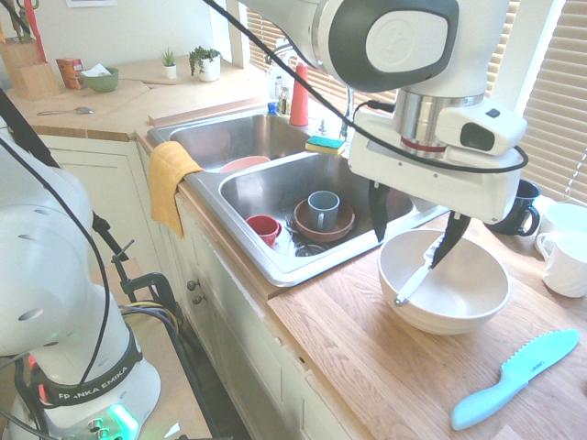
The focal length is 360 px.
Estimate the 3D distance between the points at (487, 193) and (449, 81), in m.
0.12
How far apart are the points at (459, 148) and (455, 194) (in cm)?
5.7
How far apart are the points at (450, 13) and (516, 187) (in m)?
0.18
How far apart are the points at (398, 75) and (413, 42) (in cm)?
2.6
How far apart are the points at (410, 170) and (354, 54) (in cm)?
17.6
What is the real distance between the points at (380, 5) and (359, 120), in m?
0.18
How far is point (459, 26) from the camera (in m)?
0.31
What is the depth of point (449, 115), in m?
0.34
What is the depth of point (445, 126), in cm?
35.2
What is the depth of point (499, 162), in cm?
34.4
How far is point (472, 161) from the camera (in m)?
0.37
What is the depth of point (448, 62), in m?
0.31
